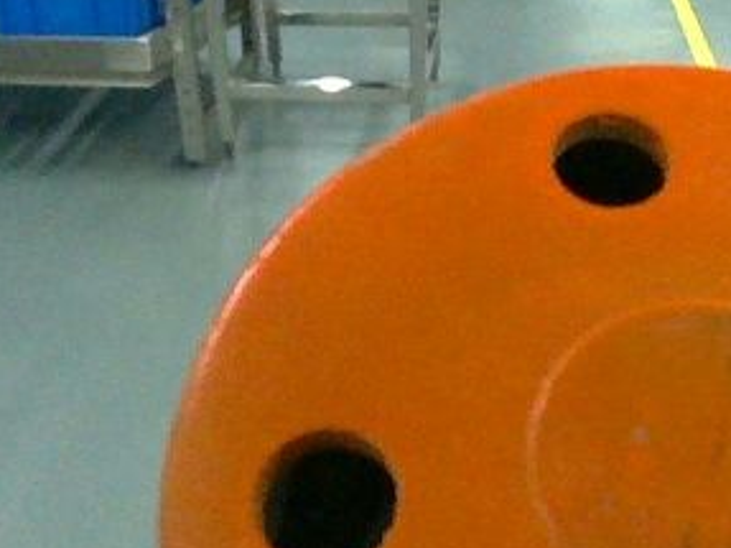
The scene depth at the spot at pixel (429, 281) is 8 cm.
In camera coordinates, the spot at pixel (604, 253) has a depth of 8 cm.
The real-world distance between the spot at pixel (673, 416) and the spot at pixel (686, 118) is approximately 3 cm.
Along the camera's viewing axis, the spot at pixel (368, 544) is 8 cm out.
The distance from the camera to the spot at pixel (454, 403) is 7 cm.
Taking depth into account, the spot at pixel (655, 490) and the spot at pixel (604, 253) are 2 cm apart.
In the real scene, the spot at pixel (454, 403) and the spot at pixel (429, 281) are separated by 1 cm, point to point.
